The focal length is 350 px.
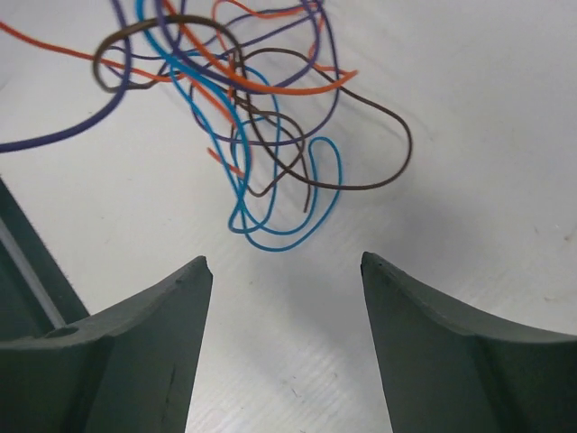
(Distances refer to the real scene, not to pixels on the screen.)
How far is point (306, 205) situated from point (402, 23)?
4.44 inches

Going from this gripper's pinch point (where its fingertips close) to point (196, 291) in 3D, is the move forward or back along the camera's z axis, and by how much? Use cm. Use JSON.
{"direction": "back", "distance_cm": 2.4}

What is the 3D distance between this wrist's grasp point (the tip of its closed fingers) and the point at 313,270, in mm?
46

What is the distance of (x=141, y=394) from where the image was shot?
80 mm

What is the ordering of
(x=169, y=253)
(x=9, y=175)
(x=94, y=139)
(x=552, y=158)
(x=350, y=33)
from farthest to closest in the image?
1. (x=9, y=175)
2. (x=94, y=139)
3. (x=169, y=253)
4. (x=350, y=33)
5. (x=552, y=158)

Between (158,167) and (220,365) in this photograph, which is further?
(158,167)

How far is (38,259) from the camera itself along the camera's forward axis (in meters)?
0.249

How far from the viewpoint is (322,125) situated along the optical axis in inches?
7.80

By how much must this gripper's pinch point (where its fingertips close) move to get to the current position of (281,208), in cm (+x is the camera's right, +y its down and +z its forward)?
(-0.3, -2.5, 5.1)

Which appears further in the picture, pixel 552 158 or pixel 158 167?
pixel 158 167

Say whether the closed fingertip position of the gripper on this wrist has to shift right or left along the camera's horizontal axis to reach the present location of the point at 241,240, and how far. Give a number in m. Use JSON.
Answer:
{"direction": "left", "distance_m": 0.027}

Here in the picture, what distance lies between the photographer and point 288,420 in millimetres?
189

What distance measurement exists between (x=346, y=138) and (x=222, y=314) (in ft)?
0.403

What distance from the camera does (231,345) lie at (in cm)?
20.2

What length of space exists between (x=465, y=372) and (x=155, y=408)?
0.240 ft

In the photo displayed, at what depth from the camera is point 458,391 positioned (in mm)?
68

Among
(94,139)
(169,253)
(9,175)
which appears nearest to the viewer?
(169,253)

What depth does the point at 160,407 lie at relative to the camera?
0.300 ft

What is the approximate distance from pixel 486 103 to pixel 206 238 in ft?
0.553

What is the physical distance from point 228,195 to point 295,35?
10.3 cm

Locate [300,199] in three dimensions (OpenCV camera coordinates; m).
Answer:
(0.006, -0.012, 0.198)

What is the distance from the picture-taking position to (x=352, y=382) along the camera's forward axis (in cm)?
18.1

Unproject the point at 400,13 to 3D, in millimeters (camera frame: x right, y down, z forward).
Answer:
(61, -114, 191)

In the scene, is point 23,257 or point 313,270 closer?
point 313,270

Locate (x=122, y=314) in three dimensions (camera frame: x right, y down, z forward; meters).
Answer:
(-0.042, 0.023, 0.087)

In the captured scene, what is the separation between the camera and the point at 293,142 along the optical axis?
202 mm
